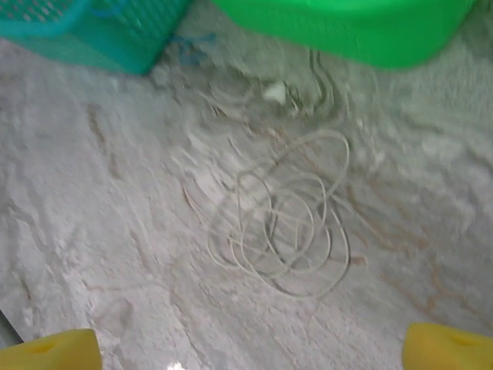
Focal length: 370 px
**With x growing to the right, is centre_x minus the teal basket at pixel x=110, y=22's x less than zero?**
no

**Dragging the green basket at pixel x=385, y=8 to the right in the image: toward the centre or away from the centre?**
away from the centre

